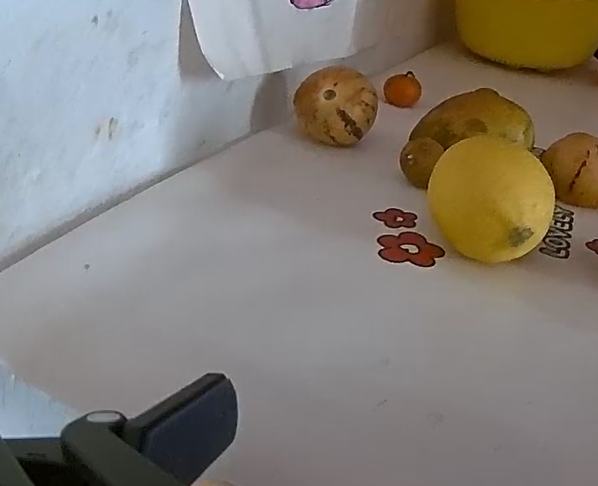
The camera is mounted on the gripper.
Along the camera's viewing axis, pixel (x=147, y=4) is 27 cm out.
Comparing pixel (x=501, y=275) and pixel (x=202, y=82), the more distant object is pixel (x=202, y=82).
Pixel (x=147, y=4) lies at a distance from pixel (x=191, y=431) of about 22 cm.
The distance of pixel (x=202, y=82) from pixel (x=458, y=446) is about 24 cm.
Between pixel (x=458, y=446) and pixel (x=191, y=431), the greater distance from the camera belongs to pixel (x=458, y=446).
